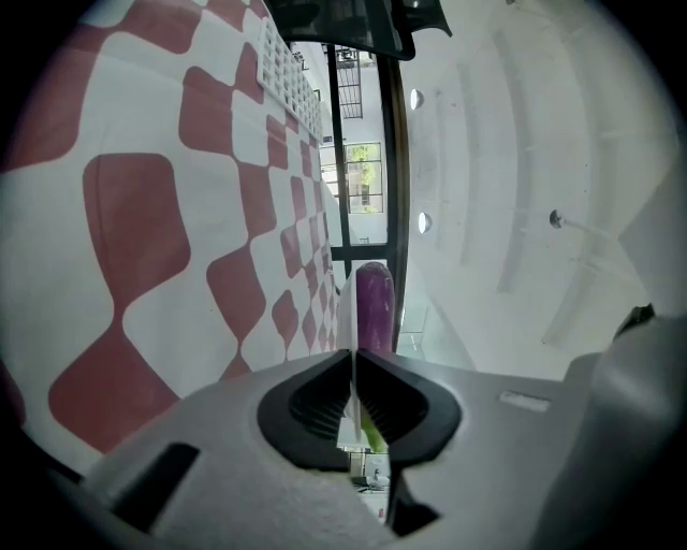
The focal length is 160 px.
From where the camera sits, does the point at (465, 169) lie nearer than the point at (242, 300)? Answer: no
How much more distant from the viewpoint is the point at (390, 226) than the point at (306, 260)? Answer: 0.258 m
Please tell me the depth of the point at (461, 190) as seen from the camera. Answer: 3.357 m
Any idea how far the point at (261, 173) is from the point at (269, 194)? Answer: 0.034 m
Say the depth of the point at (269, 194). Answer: 0.211 m
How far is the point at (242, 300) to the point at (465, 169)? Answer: 5.031 m
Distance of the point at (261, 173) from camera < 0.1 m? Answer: no
